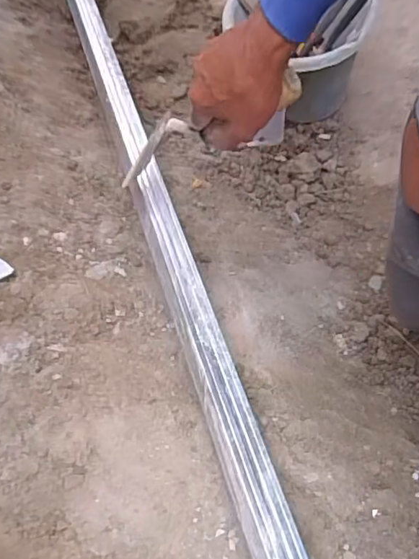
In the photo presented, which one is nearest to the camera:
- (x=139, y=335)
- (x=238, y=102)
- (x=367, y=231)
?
(x=238, y=102)

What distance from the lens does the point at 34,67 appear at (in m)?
1.00

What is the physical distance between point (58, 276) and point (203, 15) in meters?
0.74

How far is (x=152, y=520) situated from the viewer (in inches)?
18.38

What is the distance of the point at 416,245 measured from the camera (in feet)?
1.43

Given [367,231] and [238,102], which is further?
[367,231]

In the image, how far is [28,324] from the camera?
620 mm

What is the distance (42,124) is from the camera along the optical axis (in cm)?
88.1

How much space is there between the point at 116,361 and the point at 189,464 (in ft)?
0.50

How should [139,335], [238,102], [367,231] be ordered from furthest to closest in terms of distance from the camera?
1. [367,231]
2. [139,335]
3. [238,102]

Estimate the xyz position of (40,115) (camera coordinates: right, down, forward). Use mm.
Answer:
(-247, -237, 894)

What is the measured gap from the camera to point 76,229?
2.427 feet

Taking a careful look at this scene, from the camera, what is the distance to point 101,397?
54.4 cm

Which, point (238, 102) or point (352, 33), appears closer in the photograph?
point (238, 102)

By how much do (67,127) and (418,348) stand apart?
0.64m

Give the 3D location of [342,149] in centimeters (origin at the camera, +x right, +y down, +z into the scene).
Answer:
(24.0, -21.8, 90.0)

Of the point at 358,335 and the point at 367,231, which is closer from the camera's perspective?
the point at 358,335

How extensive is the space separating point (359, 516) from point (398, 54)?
0.85 meters

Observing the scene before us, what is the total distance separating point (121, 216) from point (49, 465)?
1.265 feet

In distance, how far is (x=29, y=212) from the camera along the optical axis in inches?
29.03

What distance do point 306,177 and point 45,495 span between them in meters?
0.63

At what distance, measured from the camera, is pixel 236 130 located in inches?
19.35

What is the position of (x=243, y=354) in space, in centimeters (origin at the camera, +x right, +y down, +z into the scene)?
(4.5, 9.8, 62.1)
